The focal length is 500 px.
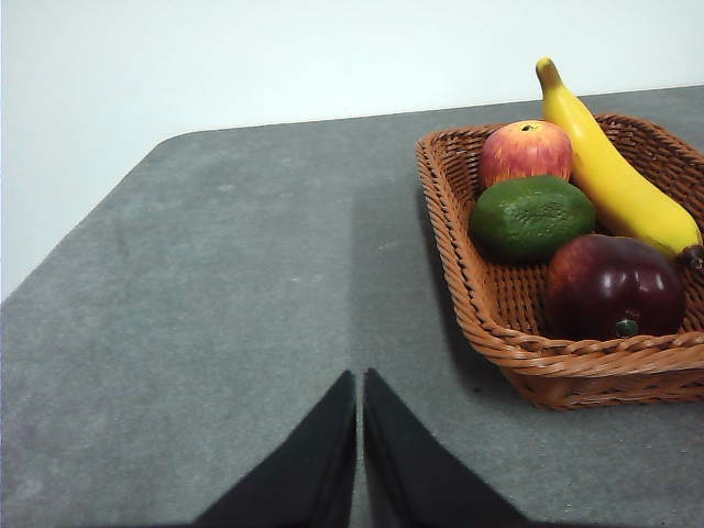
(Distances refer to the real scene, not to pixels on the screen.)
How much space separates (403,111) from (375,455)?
66.9 cm

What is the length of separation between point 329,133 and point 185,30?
0.223 m

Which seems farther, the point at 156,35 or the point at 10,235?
the point at 10,235

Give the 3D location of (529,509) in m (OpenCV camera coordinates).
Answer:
(0.071, 0.103, 0.211)

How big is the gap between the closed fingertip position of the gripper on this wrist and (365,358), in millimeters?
174

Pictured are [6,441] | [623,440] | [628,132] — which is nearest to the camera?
[623,440]

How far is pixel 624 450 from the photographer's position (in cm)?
23.1

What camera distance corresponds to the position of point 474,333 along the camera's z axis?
21.7 cm

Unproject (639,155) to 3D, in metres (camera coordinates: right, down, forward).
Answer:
(0.224, -0.088, 0.404)

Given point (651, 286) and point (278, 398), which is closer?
point (651, 286)

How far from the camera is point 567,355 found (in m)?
0.202

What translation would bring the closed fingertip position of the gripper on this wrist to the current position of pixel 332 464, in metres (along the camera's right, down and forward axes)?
(-0.006, 0.004, -0.039)

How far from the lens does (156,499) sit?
0.750 feet

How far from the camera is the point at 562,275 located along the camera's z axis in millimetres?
271

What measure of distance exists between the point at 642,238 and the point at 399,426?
27.8cm

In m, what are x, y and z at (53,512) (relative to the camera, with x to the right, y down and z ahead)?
(-0.140, 0.113, 0.228)

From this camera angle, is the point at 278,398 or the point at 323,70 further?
the point at 323,70

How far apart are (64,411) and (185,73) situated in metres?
0.519

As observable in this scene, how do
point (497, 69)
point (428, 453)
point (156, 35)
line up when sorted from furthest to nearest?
point (497, 69) → point (156, 35) → point (428, 453)

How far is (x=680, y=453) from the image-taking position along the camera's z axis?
8.93 inches

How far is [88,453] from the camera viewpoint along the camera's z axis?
253mm

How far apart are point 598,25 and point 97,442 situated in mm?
732

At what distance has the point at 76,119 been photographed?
2.270 ft

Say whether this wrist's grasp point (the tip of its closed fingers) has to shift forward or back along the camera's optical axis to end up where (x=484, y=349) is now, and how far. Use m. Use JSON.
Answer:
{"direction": "forward", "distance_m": 0.088}

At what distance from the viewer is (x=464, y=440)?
24.2 cm

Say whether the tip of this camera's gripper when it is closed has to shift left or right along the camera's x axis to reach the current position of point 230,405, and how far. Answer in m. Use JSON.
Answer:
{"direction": "left", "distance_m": 0.072}

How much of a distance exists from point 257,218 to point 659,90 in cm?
59.4
